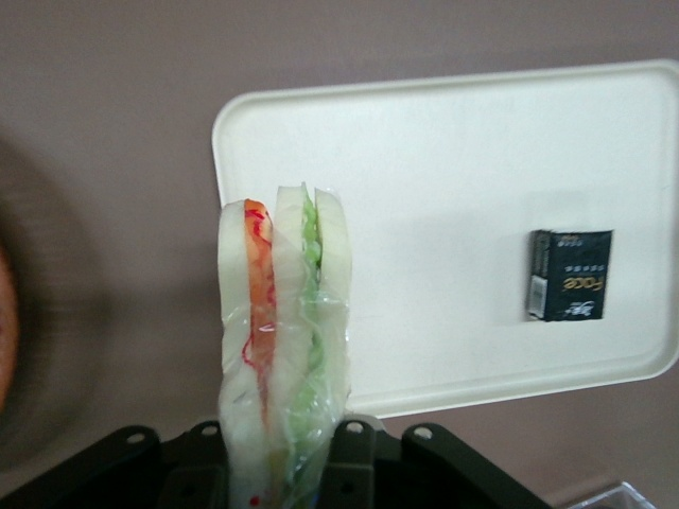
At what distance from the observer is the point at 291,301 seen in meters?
0.14

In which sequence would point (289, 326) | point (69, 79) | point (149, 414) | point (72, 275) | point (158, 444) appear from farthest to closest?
point (149, 414)
point (72, 275)
point (69, 79)
point (289, 326)
point (158, 444)

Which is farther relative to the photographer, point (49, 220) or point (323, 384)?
point (49, 220)

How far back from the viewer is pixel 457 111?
0.32m

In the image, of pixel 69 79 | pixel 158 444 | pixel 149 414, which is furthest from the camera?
pixel 149 414

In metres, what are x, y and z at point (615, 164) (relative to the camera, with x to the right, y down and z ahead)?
(0.225, -0.078, 0.337)

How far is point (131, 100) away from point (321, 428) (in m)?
0.29

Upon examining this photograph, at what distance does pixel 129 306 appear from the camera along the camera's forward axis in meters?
0.32

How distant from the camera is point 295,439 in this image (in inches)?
4.30

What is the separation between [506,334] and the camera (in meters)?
0.35

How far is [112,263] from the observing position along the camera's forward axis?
1.029 feet

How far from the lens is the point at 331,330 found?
0.14 metres

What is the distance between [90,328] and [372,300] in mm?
223

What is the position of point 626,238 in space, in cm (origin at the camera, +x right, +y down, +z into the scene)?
(24.2, -1.9, 34.9)

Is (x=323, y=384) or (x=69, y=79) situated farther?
(x=69, y=79)

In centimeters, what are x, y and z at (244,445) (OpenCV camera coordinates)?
(-2.6, 5.0, 11.1)

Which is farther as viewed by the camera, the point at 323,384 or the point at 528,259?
the point at 528,259

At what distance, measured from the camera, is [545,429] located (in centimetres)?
37.4

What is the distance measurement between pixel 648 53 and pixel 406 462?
0.38 meters

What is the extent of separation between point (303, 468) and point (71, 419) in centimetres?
31.2

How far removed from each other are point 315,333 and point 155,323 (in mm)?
239

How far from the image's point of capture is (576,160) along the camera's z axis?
1.092 ft

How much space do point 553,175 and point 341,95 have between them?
18.3 cm
